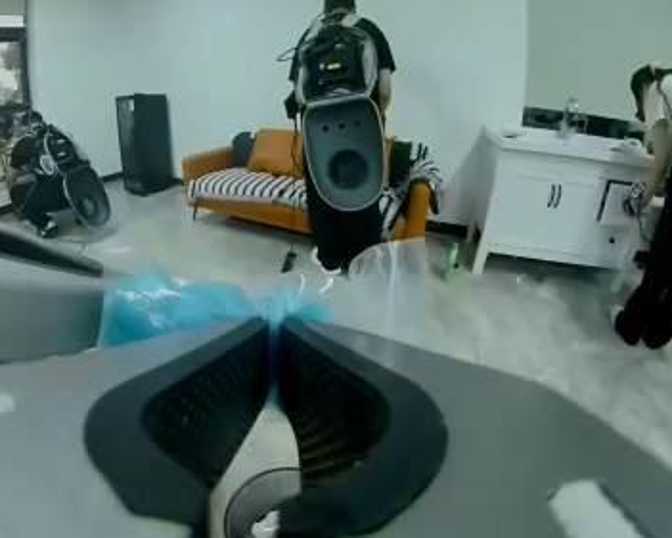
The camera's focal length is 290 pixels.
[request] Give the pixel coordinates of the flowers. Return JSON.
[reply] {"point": null}
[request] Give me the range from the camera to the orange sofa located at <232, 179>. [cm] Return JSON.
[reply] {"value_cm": 179}
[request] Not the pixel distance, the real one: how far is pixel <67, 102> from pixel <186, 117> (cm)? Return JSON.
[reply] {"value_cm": 141}
